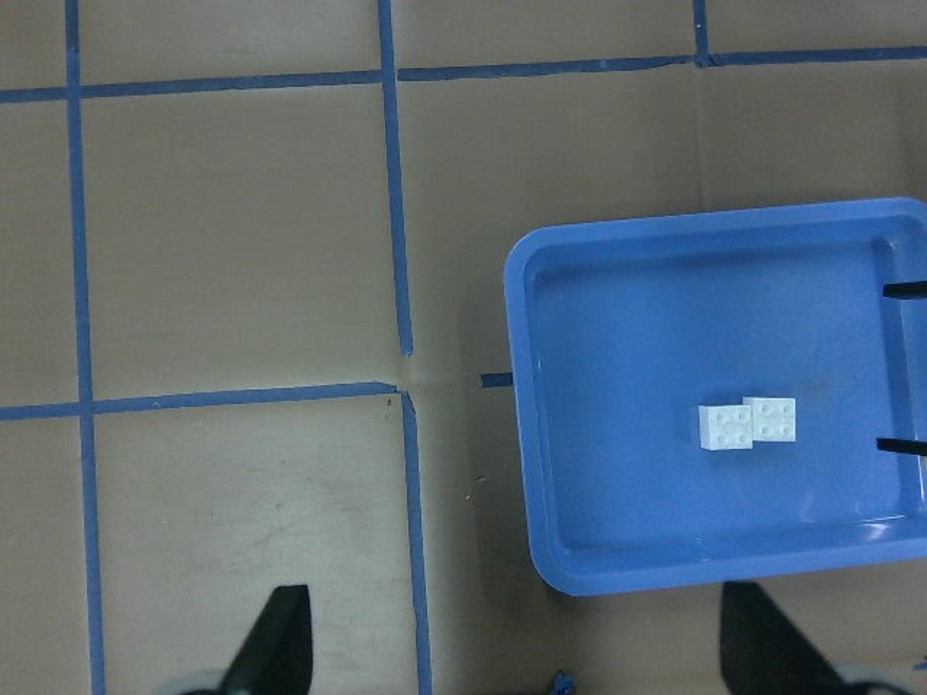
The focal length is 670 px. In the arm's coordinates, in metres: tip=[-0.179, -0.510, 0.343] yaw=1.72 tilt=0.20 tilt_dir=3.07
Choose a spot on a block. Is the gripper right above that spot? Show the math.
Block: pixel (726, 427)
Going straight down, the gripper lands at: (469, 464)
Gap right in the picture ≈ 0.189 m
Gap up in the picture ≈ 0.023 m
Picture right, in the arm's axes = (cos(yaw), sin(yaw)) = (cos(1.72), sin(1.72)) = (-0.149, 0.989)
Picture up, in the arm's axes = (-sin(yaw), cos(yaw)) = (-0.989, -0.149)
Move = gap right * picture right + gap up * picture up = 0.189 * (-0.149, 0.989) + 0.023 * (-0.989, -0.149) = (-0.051, 0.183) m
New position = tip + move = (-0.179, -0.510) + (-0.051, 0.183) = (-0.230, -0.327) m
Length of the move = sqrt((-0.051)^2 + 0.183^2) = 0.190 m
Lined up (within 0.02 m)? 0.190 >= 0.02, so no
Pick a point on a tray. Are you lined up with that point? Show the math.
Tray: pixel (645, 322)
Going straight down, the gripper lands at: (469, 464)
Gap right in the picture ≈ 0.137 m
Gap up in the picture ≈ 0.105 m
Picture right, in the arm's axes = (cos(yaw), sin(yaw)) = (cos(1.72), sin(1.72)) = (-0.149, 0.989)
Picture up, in the arm's axes = (-sin(yaw), cos(yaw)) = (-0.989, -0.149)
Move = gap right * picture right + gap up * picture up = 0.137 * (-0.149, 0.989) + 0.105 * (-0.989, -0.149) = (-0.124, 0.120) m
New position = tip + move = (-0.179, -0.510) + (-0.124, 0.120) = (-0.303, -0.390) m
Length of the move = sqrt((-0.124)^2 + 0.120^2) = 0.173 m
Lined up (within 0.02 m)? 0.173 >= 0.02, so no
